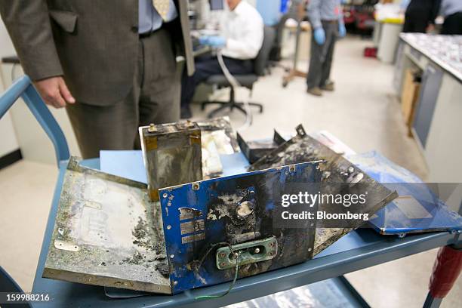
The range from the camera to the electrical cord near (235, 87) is 267 cm.
